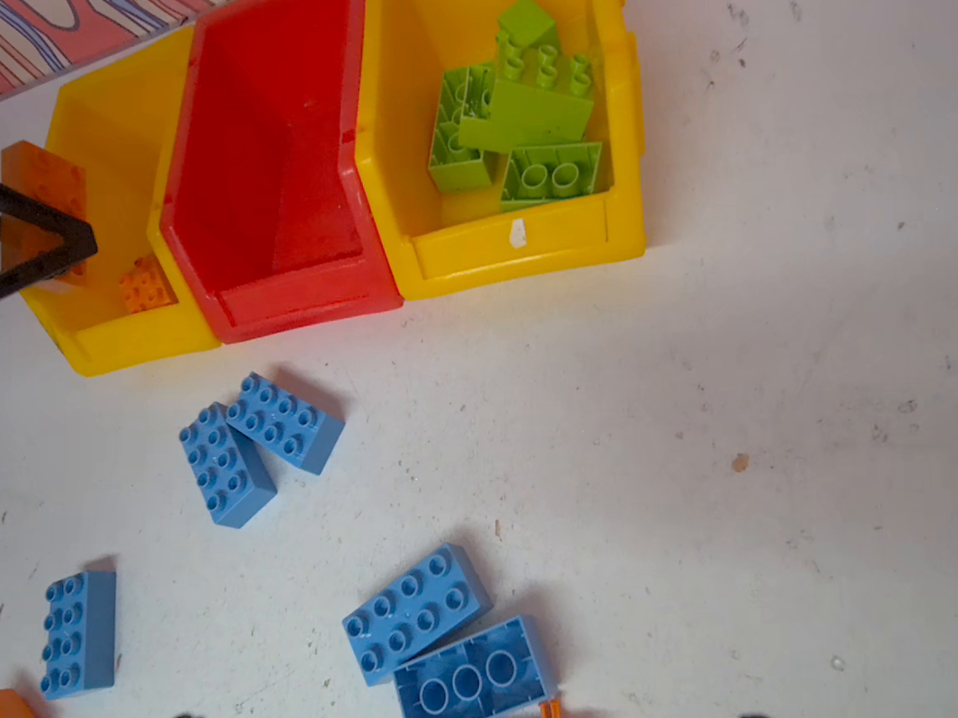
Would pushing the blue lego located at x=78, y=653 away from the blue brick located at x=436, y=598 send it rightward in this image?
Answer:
No.
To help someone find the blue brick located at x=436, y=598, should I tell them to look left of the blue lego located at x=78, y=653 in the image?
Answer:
No.
